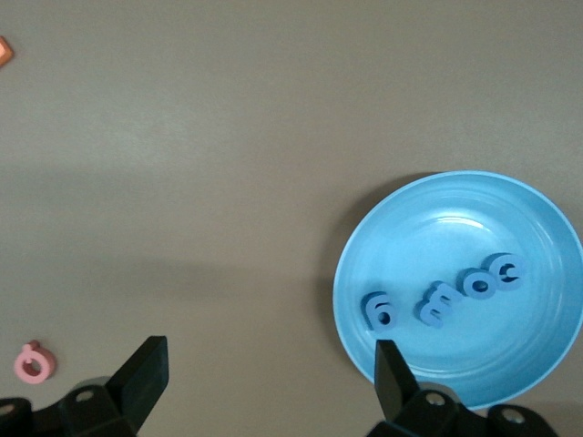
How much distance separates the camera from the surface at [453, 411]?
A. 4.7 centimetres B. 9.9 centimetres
B
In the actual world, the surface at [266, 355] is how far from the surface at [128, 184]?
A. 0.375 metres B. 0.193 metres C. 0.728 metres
B
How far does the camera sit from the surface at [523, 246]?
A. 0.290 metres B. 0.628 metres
A
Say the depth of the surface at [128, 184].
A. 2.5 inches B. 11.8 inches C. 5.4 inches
B
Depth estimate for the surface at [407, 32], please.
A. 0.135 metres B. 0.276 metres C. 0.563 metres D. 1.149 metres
B
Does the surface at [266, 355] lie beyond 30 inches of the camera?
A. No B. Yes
A
